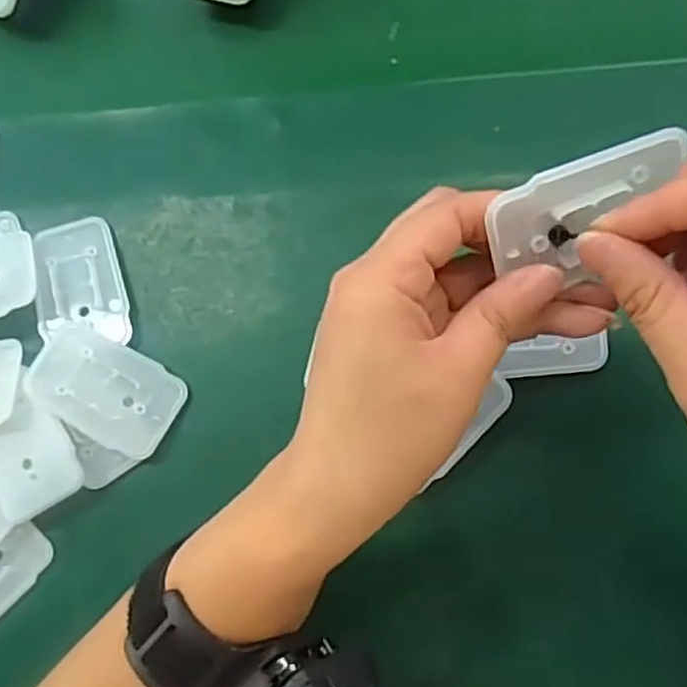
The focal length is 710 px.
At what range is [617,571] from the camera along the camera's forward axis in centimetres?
30.5

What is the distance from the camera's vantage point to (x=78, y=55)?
397 millimetres

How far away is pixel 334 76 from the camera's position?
373 mm

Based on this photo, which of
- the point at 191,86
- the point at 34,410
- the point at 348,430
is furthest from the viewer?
the point at 191,86

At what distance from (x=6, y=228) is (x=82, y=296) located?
0.055 meters

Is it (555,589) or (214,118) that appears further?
(214,118)

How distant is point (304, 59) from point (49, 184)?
0.475ft

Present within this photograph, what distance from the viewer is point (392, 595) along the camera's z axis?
309 millimetres

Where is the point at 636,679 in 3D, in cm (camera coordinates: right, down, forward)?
(12.6, 14.4, 29.0)

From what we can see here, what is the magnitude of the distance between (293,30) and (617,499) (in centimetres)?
28.5

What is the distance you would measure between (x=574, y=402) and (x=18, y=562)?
10.81 inches

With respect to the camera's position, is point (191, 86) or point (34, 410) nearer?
point (34, 410)

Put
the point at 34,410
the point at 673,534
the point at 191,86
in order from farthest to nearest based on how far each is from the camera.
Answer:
the point at 191,86 > the point at 34,410 > the point at 673,534

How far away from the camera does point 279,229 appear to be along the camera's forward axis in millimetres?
358

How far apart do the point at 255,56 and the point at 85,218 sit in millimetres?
121

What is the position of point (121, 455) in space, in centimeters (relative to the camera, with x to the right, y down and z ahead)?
(-10.6, 5.4, 34.4)

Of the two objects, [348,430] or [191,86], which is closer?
[348,430]

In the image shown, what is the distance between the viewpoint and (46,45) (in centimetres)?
40.3

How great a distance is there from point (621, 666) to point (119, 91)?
14.49 inches

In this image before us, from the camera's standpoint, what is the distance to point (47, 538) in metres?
0.345

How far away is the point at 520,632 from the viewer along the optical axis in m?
0.307

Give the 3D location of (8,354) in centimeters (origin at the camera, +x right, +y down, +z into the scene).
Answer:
(-15.9, 0.6, 34.7)

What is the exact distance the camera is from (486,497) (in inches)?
12.68
